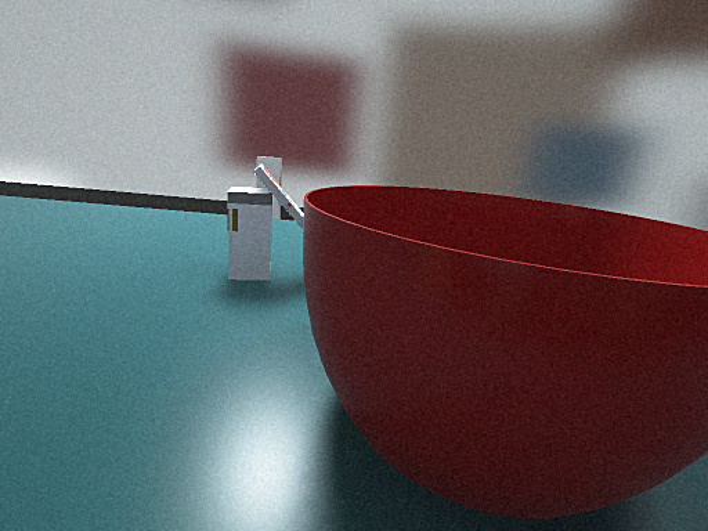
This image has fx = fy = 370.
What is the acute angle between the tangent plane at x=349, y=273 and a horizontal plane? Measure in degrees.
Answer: 88°
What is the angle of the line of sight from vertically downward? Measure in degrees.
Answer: 72°
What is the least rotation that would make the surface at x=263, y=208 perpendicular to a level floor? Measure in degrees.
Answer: 0°
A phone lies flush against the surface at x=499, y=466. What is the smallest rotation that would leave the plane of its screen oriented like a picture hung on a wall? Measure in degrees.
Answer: 19°
